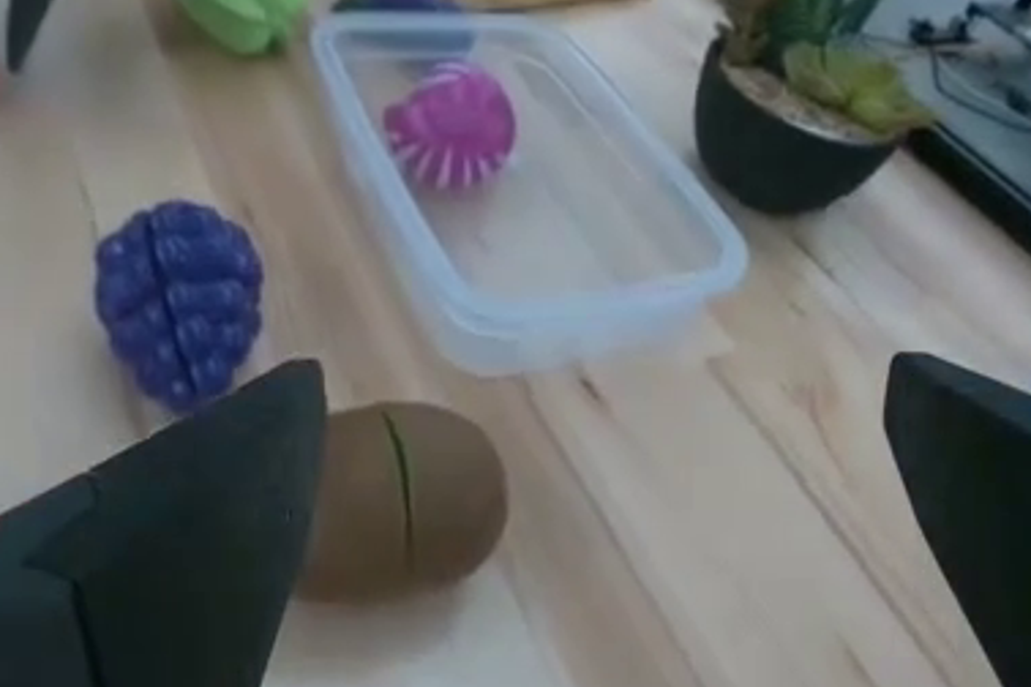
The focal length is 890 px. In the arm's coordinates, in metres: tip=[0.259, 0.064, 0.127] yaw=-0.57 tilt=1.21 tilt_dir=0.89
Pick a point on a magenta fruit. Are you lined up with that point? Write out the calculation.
Magenta fruit: at (448, 129)
Where the gripper would land, going straight down: below the picture
Gap right in the picture ~ -0.006 m
Gap up in the picture ~ 0.222 m
Picture right, in the arm's axes = (cos(yaw), sin(yaw)) = (cos(-0.57), sin(-0.57)) = (0.842, -0.540)
Picture up, in the arm's axes = (-sin(yaw), cos(yaw)) = (0.540, 0.842)
Move = gap right * picture right + gap up * picture up = -0.006 * (0.842, -0.540) + 0.222 * (0.540, 0.842) = (0.115, 0.190) m
New position = tip + move = (0.259, 0.064) + (0.115, 0.190) = (0.374, 0.254) m
Distance to move = sqrt(0.115**2 + 0.190**2) = 0.222 m
Lined up (within 0.02 m)? 0.222 >= 0.02, so no
